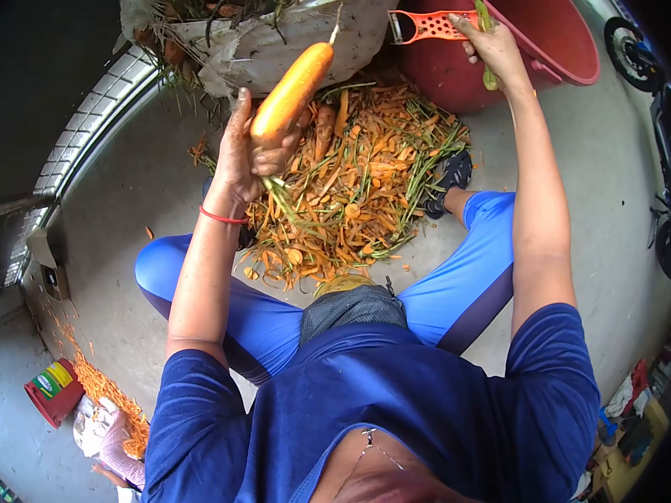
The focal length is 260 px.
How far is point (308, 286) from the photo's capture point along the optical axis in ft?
2.818

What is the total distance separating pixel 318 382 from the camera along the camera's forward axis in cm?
23.3

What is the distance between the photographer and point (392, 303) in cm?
42.8

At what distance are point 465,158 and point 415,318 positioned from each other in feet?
1.911

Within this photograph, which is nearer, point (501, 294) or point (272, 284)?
point (501, 294)

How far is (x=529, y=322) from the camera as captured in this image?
20.3 cm

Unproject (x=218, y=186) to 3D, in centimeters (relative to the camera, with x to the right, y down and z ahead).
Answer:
(-13.0, -7.4, 26.3)

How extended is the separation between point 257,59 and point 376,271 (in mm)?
700

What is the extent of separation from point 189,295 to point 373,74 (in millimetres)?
720

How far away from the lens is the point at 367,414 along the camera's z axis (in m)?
0.185

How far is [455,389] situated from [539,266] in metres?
0.176

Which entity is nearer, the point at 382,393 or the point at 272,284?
the point at 382,393

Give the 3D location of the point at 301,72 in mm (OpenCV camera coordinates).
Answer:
(-33, -196, 231)

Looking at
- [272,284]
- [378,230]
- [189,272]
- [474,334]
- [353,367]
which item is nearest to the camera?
[353,367]

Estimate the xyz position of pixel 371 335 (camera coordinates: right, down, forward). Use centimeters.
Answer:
(5.3, 12.2, 35.9)

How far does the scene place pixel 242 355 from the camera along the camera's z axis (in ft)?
1.271

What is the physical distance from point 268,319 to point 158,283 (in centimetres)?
19.5

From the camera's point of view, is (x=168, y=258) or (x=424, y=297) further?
(x=424, y=297)

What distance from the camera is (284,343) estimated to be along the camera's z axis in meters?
0.421

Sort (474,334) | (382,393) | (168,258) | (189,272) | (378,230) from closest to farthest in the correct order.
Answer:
(382,393)
(189,272)
(168,258)
(474,334)
(378,230)

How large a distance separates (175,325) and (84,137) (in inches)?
45.93

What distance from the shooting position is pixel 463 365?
0.233 metres

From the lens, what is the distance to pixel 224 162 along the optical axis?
24.9 centimetres
